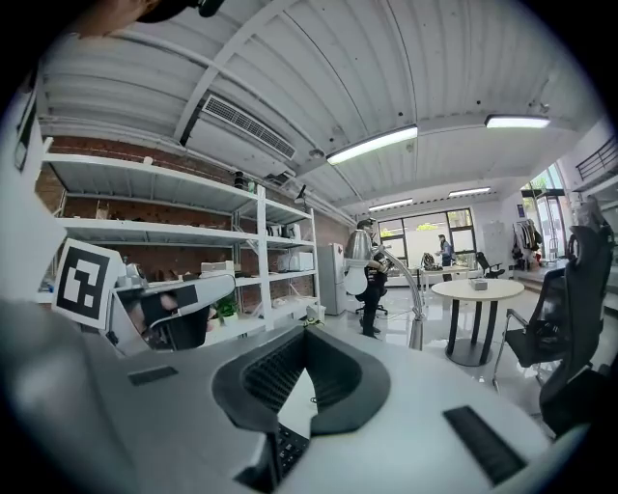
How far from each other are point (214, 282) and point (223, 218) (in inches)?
74.21

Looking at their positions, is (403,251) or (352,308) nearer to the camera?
(352,308)

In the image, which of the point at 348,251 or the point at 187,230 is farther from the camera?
the point at 187,230

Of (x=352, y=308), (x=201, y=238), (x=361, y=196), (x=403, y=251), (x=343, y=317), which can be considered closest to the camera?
(x=201, y=238)

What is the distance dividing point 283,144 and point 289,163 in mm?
757

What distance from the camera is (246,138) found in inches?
55.91

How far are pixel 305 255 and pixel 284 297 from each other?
0.786 metres

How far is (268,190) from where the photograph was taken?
2460 millimetres

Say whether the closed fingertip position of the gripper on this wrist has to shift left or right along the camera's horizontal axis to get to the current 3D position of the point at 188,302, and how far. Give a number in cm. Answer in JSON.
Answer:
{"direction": "left", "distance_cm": 12.3}

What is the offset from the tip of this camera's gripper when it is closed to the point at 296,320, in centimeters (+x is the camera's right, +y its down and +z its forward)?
(-17.4, 114.7, 226.1)

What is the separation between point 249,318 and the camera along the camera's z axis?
1.381 metres

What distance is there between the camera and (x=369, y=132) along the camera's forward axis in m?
1.683

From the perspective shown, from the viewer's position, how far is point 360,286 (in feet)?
0.986

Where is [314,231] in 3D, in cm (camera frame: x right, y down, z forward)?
(10.5, -30.5, 223.3)

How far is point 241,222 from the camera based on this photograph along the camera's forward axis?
1922 mm

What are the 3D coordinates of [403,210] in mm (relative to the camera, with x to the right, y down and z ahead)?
(3398, -1427, 4572)

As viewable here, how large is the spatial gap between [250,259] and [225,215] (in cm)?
68.6

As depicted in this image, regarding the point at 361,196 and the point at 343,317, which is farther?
the point at 361,196

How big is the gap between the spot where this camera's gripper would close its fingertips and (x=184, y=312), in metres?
0.129

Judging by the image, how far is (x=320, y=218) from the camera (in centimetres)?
383.2

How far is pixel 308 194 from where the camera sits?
9.080ft

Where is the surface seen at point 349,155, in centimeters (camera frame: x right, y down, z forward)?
(54.8, -125.5, 169.4)

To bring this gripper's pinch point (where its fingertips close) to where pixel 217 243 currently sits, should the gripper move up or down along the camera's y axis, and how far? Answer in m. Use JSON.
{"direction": "up", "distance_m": 0.136}

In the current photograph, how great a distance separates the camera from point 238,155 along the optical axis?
5.191 ft

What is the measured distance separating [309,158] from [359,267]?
8.419ft

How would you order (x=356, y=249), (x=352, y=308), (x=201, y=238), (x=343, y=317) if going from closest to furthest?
(x=356, y=249) < (x=201, y=238) < (x=343, y=317) < (x=352, y=308)

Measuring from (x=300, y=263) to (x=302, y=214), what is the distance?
0.712 metres
